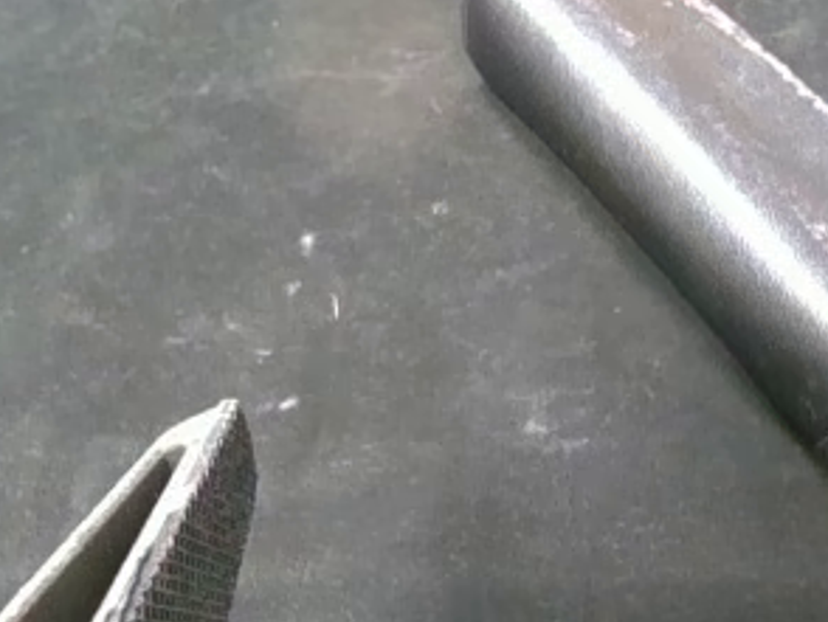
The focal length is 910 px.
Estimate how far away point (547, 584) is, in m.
0.213
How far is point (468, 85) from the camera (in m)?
0.301
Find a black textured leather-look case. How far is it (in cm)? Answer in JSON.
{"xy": [739, 178], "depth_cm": 22.9}
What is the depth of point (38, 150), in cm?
28.7
